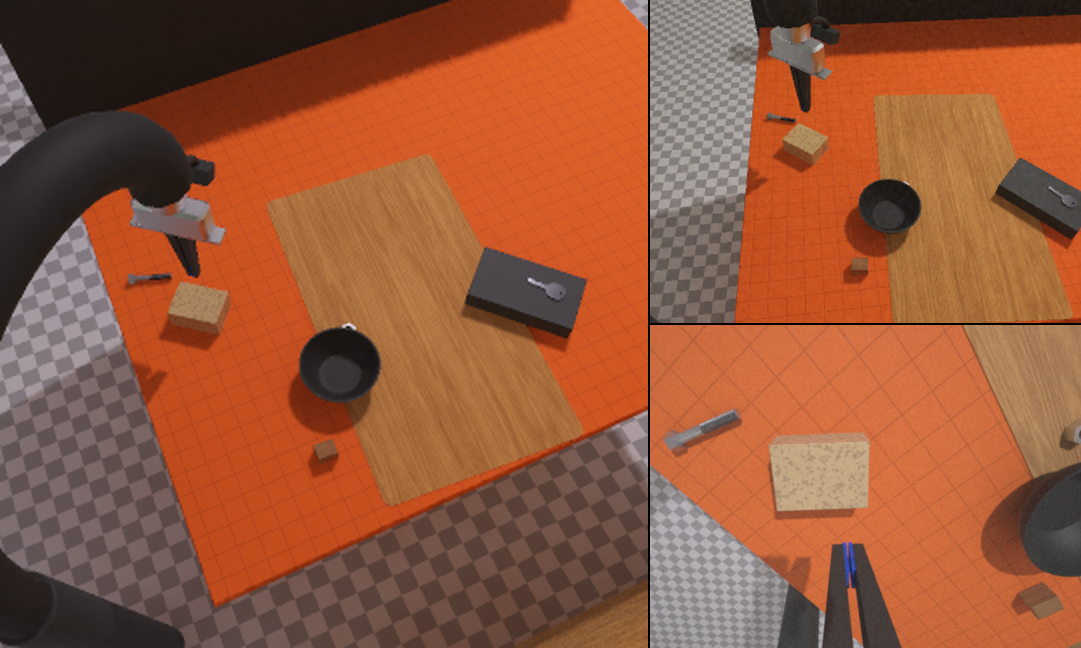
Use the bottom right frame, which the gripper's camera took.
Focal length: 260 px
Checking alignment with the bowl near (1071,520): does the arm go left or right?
right
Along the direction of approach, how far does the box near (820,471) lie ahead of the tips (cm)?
Approximately 9.3 cm.
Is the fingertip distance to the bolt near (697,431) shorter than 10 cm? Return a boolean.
false
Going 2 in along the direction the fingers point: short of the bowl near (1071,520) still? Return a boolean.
true
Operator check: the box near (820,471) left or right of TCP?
Left.
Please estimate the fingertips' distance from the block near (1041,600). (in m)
roughly 0.296 m
